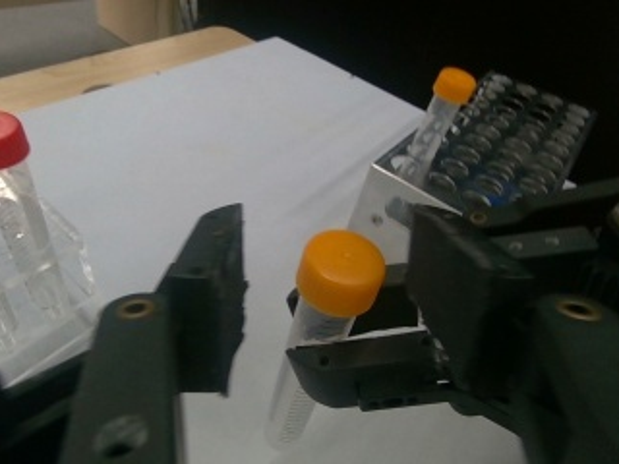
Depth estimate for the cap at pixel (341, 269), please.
about 106 millimeters

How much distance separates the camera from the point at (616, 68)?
about 753 millimeters

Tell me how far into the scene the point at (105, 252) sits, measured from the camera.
about 262 millimeters

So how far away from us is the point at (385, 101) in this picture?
about 491 millimeters

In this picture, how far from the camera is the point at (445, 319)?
about 86 millimeters

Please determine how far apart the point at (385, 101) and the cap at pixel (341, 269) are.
about 425 millimeters

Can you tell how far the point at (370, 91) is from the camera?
about 502 millimeters

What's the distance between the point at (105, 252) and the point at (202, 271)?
about 217 millimeters

